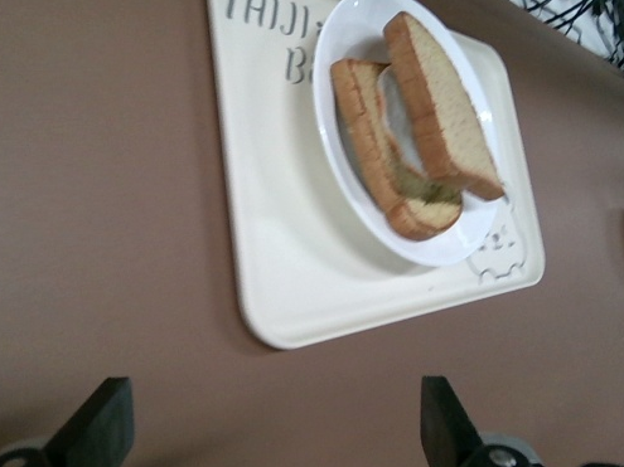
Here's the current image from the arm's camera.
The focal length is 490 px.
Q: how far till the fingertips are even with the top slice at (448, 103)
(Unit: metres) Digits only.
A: 0.181
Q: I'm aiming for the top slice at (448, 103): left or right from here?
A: right
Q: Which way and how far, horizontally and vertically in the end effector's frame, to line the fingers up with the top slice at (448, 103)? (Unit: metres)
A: right: 0.105; up: 0.114
